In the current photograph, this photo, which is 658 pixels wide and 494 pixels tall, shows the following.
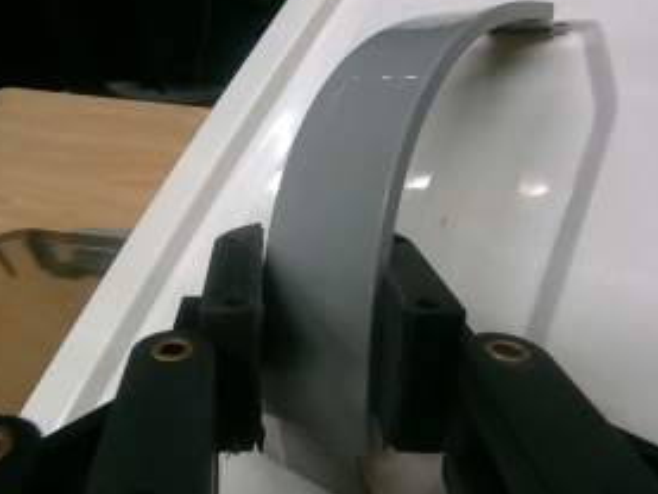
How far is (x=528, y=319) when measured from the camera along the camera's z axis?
0.128 metres

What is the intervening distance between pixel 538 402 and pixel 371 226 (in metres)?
0.035

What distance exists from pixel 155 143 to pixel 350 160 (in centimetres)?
48.8

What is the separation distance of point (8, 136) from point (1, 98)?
119mm

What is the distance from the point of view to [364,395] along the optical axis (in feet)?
0.286

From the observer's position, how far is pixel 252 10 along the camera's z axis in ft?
5.365

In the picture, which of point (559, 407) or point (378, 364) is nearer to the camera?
point (559, 407)

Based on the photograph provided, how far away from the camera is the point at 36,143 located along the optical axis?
0.562m

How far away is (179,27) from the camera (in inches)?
57.30

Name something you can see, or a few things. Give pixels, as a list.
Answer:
- white lid (647, 200)

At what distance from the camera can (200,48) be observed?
154.8 cm

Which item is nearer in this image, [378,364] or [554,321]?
[378,364]

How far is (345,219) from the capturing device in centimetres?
8.8

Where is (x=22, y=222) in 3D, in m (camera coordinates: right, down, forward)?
(-0.296, -0.024, 0.463)

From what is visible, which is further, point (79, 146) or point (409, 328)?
point (79, 146)

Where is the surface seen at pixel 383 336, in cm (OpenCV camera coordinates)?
(0.8, 1.4, 8.5)

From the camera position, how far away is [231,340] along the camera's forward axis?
7.5cm

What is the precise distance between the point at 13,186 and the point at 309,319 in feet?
1.761
